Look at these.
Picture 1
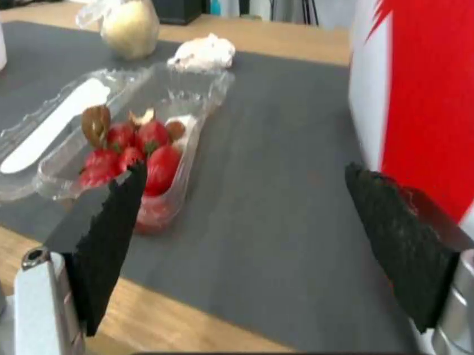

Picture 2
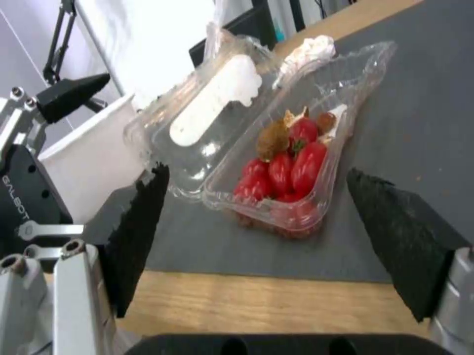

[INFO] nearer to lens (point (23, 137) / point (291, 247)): point (291, 247)
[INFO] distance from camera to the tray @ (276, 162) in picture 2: 18.4 cm
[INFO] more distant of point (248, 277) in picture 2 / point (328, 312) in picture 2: point (248, 277) in picture 2
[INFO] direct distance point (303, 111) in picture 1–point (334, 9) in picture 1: 283.6 cm
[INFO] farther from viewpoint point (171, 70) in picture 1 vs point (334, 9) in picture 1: point (334, 9) in picture 1
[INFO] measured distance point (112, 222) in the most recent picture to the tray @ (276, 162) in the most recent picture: 12.6 cm
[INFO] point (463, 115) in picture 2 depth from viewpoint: 17.2 cm
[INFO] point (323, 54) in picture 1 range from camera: 50.9 cm
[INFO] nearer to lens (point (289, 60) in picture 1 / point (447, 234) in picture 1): point (447, 234) in picture 1
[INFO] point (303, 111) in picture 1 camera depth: 34.2 cm
